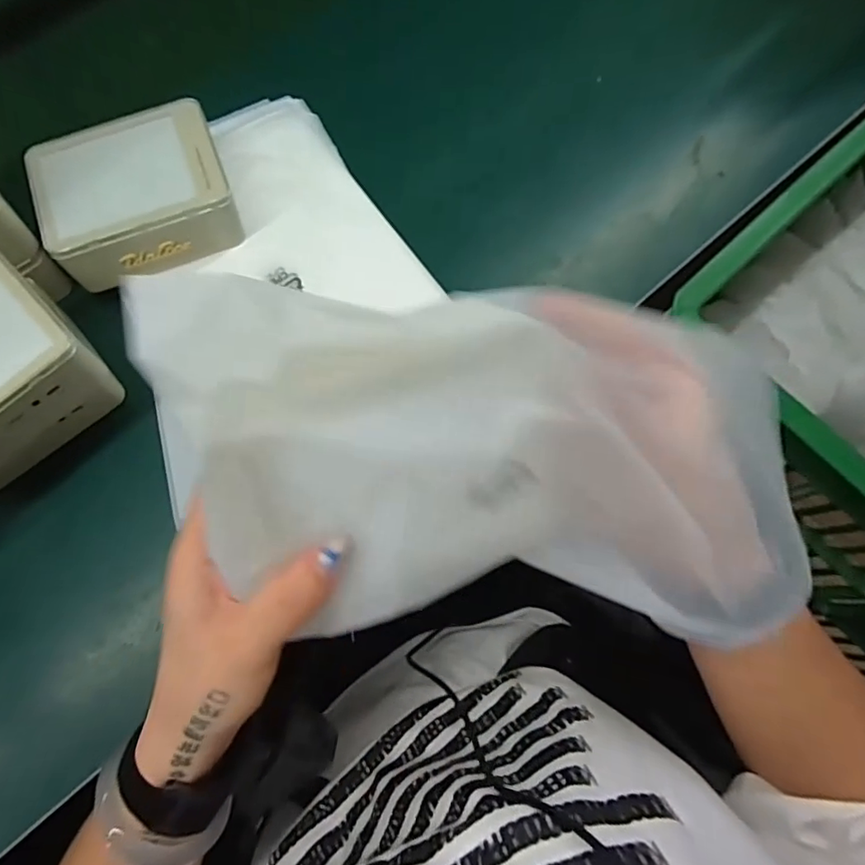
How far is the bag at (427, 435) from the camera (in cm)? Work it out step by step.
Edges: (142, 378), (777, 400)
True size: about 26.1 cm
Size in pixels = sqrt((777 - 142)^2 + (400 - 378)^2) = 635 px
Focal length: about 540 px
Depth = focal length * true size / size in pixels = 540 * 26.1 / 635 = 22.2 cm
